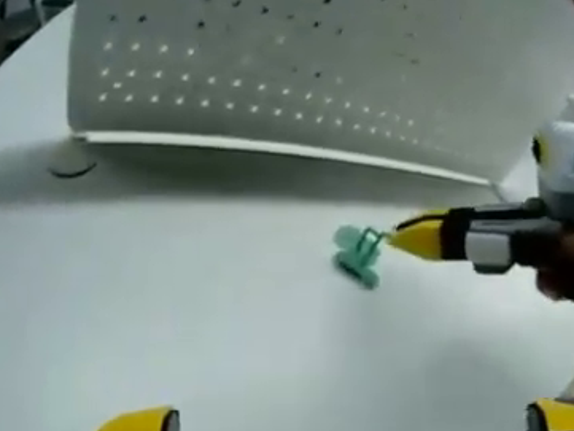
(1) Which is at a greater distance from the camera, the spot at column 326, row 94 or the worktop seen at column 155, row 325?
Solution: spot at column 326, row 94
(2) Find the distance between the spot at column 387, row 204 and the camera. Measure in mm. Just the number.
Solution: 388
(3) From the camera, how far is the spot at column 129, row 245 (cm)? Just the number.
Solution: 24
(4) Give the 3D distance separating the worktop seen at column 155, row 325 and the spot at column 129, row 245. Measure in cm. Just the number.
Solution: 7
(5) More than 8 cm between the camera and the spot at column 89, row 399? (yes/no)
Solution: yes
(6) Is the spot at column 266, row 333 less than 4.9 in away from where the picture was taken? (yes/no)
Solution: no
